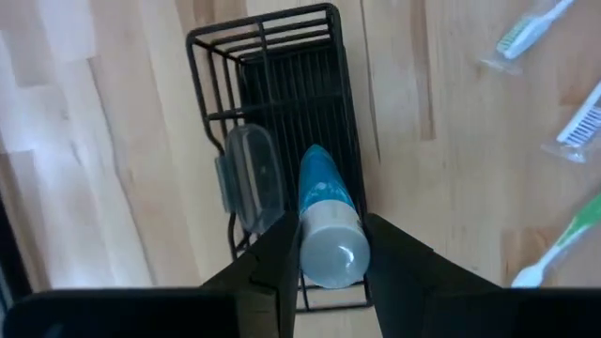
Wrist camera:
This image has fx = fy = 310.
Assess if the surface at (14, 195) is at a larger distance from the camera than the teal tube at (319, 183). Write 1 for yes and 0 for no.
1
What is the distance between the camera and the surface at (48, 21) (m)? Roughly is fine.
0.24 metres
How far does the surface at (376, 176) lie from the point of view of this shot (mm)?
229 millimetres
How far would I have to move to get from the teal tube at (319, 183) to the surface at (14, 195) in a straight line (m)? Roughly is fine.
0.31 metres
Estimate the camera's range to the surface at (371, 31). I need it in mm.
214 millimetres
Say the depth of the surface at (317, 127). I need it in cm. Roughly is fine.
23 centimetres
